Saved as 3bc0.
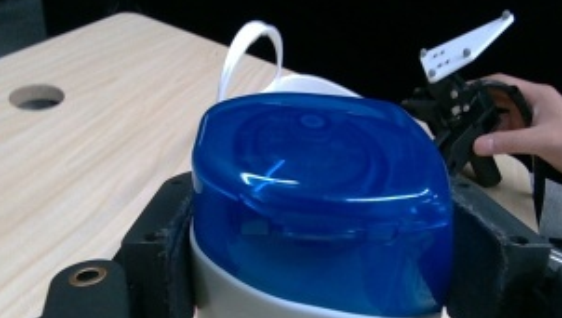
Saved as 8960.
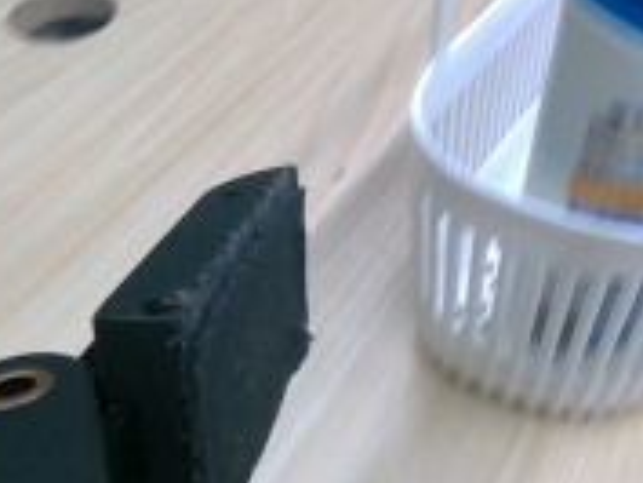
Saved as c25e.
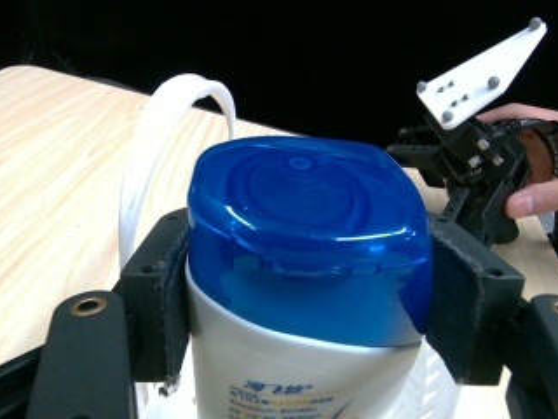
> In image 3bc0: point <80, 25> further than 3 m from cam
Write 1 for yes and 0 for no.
0
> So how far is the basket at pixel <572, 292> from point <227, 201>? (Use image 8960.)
That's roughly 0.139 m.
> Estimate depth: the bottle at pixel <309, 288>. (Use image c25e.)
Depth: 0.068 m.
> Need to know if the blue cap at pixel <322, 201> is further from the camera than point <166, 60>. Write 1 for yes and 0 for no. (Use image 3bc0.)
0
